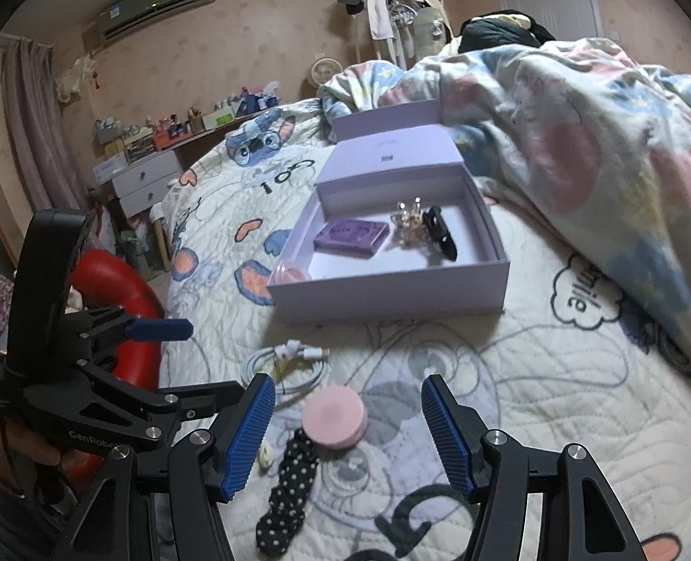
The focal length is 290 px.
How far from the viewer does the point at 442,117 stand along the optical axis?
510mm

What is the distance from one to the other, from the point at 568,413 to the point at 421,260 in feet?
0.731

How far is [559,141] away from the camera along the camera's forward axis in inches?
10.25

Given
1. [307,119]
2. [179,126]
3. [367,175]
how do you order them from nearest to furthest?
[367,175] < [307,119] < [179,126]

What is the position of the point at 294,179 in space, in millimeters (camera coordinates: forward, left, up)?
(614, 112, 223)

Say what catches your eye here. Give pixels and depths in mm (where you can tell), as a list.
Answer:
- black dotted scrunchie [287, 489]: 159 mm
- black clip [442, 233]: 295 mm
- round pink compact [335, 421]: 199 mm
- open lilac box [393, 295]: 254 mm
- crumpled floral duvet [592, 143]
- dresser [145, 180]: 1245 mm

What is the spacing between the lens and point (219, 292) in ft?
1.226

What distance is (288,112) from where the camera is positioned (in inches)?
32.95

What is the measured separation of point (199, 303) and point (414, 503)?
345mm

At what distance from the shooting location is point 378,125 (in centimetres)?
55.1

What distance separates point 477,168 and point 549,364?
1.149ft

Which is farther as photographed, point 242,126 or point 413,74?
point 242,126

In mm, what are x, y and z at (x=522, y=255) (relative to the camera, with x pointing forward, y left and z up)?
(296, -206, 33)

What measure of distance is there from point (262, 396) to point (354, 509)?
0.430 ft

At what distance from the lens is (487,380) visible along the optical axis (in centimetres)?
20.8

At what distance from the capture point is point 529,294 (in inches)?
10.05

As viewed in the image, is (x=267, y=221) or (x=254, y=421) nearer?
(x=254, y=421)

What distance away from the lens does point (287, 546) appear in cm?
13.4
